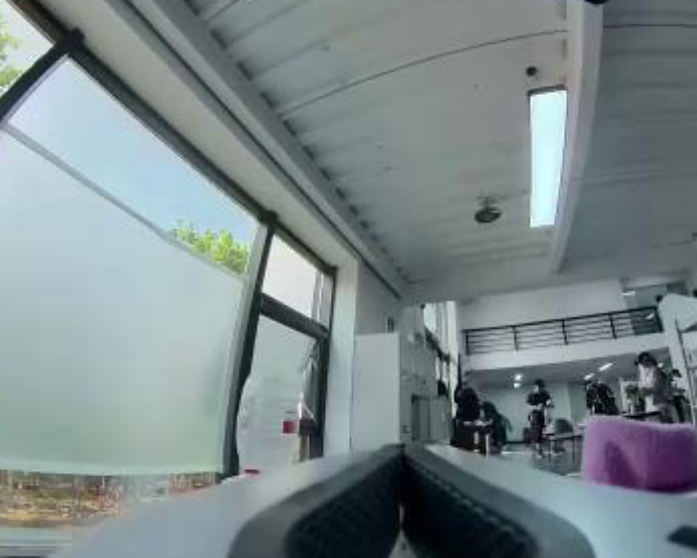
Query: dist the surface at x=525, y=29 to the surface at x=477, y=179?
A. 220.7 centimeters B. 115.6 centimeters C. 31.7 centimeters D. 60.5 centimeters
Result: B. 115.6 centimeters
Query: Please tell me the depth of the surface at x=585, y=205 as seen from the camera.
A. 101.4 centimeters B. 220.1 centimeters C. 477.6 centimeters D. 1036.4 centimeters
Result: B. 220.1 centimeters
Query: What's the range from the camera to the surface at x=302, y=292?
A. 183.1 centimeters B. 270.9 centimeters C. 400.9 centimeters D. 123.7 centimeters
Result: B. 270.9 centimeters
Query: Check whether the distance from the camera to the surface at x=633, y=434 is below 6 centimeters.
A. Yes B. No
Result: B. No
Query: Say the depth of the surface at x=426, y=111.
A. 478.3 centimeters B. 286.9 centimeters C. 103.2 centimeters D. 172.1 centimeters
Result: D. 172.1 centimeters
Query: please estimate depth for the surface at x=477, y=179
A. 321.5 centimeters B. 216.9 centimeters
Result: B. 216.9 centimeters
